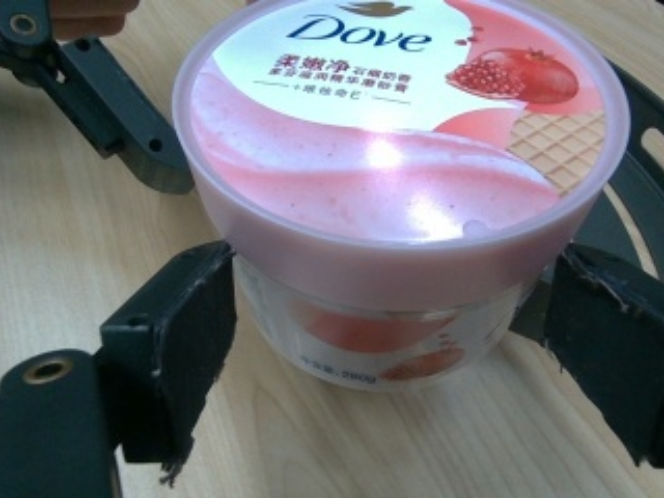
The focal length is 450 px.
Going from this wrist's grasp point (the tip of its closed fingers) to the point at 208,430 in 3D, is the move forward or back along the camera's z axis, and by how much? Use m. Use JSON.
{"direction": "forward", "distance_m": 0.059}

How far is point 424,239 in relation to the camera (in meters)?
0.066

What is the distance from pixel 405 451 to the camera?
16.9 cm

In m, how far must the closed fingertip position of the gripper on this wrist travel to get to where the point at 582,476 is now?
0.126

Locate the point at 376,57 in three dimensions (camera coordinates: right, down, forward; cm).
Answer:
(0.9, -3.8, 9.0)

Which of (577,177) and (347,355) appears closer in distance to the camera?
(577,177)

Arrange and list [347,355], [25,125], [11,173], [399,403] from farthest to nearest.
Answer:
1. [25,125]
2. [11,173]
3. [399,403]
4. [347,355]

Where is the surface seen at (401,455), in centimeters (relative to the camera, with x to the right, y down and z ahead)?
(2.6, 7.7, 16.8)

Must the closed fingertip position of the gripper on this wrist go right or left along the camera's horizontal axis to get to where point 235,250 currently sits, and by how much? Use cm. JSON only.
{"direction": "left", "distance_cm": 3.1}

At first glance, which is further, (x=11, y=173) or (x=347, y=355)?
(x=11, y=173)

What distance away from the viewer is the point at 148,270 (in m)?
0.211

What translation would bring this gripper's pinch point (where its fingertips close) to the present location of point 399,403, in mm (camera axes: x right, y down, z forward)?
(15, 55, 67)

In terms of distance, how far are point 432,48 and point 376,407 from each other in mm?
135

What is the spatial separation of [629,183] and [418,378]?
0.230 m

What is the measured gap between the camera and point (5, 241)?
0.217 meters

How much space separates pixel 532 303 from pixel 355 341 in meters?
0.120

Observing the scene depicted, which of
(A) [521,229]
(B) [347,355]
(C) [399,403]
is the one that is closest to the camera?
(A) [521,229]

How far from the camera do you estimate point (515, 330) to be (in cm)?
19.9

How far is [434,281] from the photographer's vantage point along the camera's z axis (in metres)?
0.070

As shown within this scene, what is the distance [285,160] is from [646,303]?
0.062 metres

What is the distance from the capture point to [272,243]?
0.074 m

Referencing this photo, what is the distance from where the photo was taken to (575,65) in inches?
3.42

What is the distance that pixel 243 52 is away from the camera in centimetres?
9.1

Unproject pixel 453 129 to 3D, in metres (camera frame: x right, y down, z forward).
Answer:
(0.021, -0.021, 0.079)

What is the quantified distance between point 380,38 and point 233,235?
2.01 inches

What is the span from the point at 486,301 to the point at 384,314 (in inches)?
0.74
